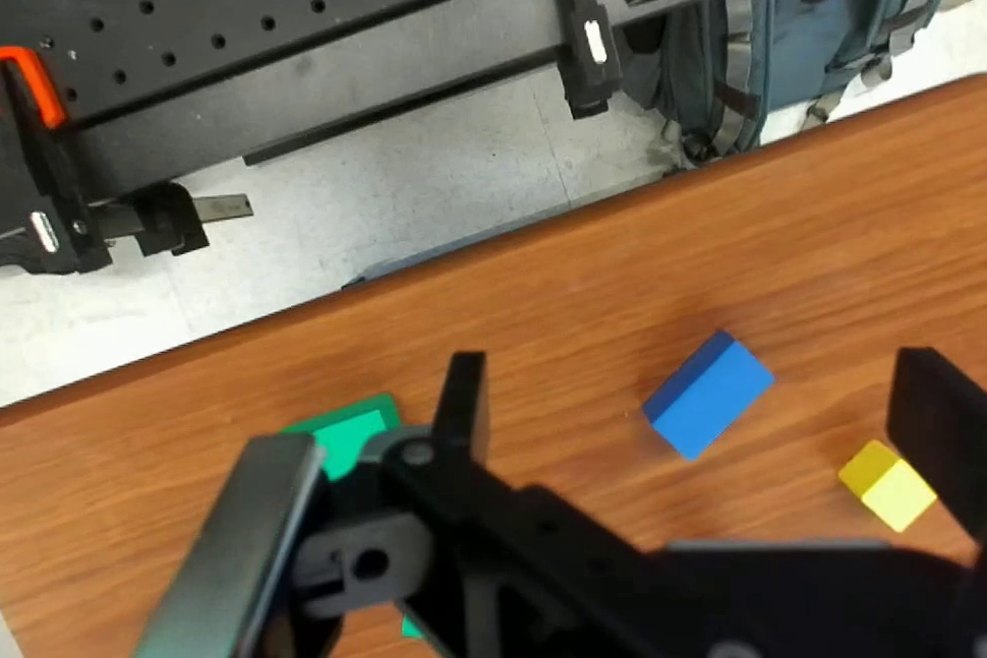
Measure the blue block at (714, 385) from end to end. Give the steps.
Physical span ≈ 6.0 cm
Endpoints: (663, 437), (749, 351)
Span in pixels = sqrt((749 - 663)^2 + (437 - 351)^2) = 122 px
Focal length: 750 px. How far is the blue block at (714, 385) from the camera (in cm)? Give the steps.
Depth = focal length * physical span / span in pixels = 750 * 6.0 / 122 = 36.9 cm
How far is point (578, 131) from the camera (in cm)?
106.9
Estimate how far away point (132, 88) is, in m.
0.355
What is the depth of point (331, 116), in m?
0.365
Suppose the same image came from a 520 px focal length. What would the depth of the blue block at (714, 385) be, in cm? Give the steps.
Depth = focal length * physical span / span in pixels = 520 * 6.0 / 122 = 25.6 cm
